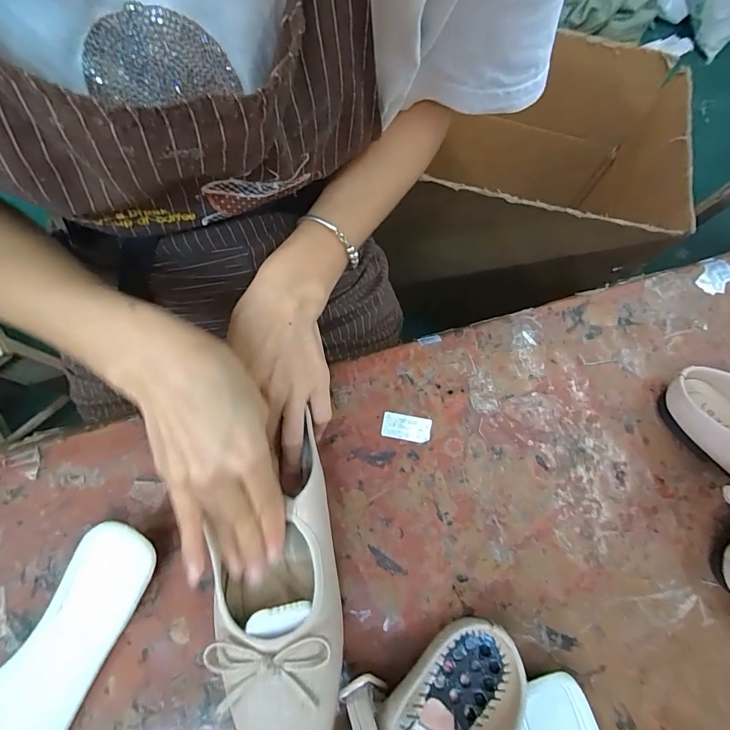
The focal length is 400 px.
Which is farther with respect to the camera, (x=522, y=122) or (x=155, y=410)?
(x=522, y=122)

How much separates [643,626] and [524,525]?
0.351ft

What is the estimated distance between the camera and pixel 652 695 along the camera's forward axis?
28.6 centimetres

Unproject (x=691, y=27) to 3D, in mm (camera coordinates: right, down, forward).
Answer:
(1213, -1253, 1493)

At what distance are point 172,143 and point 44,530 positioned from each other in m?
0.307

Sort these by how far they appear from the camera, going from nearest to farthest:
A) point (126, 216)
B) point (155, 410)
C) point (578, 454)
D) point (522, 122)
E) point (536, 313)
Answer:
point (155, 410)
point (126, 216)
point (578, 454)
point (536, 313)
point (522, 122)

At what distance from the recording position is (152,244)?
32.1cm

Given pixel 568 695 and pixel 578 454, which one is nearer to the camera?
pixel 568 695

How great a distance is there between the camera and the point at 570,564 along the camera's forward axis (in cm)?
31.1

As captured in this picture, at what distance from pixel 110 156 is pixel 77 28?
4.8 centimetres

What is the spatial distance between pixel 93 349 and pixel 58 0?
0.515 feet

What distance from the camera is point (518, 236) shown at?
72.6cm

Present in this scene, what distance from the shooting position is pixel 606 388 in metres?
0.352

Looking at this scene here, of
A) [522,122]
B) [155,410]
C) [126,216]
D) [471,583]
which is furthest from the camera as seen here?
[522,122]

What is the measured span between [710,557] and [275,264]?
1.327 feet

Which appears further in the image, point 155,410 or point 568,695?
point 568,695

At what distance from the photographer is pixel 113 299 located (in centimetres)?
23.3

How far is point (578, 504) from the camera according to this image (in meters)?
0.323

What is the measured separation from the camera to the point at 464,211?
73.2cm

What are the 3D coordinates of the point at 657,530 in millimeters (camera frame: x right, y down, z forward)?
(232, 131, 318)

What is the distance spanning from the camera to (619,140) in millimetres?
906

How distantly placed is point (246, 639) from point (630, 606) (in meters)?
0.279

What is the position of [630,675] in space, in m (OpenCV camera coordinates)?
(0.191, 0.223, 0.289)
